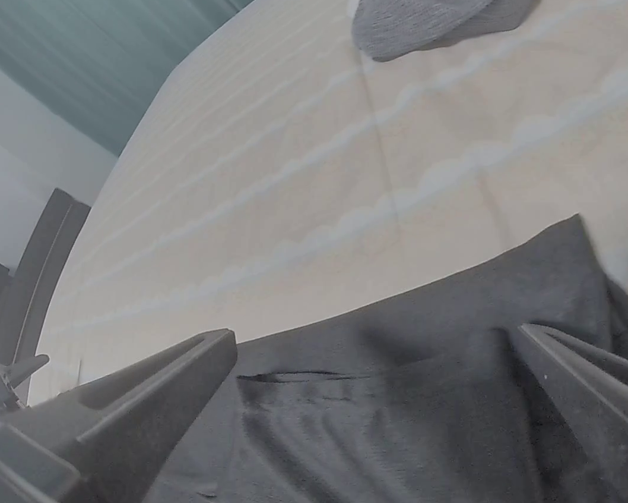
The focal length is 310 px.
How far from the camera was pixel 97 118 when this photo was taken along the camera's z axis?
1.860 meters

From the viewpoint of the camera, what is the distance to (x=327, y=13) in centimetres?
35.7

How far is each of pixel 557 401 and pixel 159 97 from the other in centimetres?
131.8

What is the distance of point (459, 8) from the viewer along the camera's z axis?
0.484 ft

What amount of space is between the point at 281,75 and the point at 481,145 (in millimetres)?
298

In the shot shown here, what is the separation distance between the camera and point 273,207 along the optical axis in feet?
0.773

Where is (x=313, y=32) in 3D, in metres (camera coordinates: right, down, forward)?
(-0.010, -0.290, 0.351)

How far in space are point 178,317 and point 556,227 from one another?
277 mm

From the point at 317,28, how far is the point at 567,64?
0.343m

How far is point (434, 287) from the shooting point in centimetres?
12.4

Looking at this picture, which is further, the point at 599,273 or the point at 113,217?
the point at 113,217

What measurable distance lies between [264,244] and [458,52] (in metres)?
0.198

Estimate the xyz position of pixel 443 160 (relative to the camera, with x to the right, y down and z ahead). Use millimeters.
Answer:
(70, -47, 151)

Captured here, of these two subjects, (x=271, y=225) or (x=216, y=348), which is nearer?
(x=216, y=348)

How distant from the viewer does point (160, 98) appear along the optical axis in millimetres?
998

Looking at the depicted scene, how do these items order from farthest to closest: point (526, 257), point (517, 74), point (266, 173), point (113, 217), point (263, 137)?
1. point (113, 217)
2. point (263, 137)
3. point (266, 173)
4. point (517, 74)
5. point (526, 257)

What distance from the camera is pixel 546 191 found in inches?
4.30

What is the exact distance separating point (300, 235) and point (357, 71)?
15.7 cm

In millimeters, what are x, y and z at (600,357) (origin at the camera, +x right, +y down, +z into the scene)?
(70, 31, 58)

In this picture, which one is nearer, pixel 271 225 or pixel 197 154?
pixel 271 225

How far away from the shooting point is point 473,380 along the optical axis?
9.6 cm

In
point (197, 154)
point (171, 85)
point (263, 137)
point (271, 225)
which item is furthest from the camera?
point (171, 85)

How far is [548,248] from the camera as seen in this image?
0.094 meters
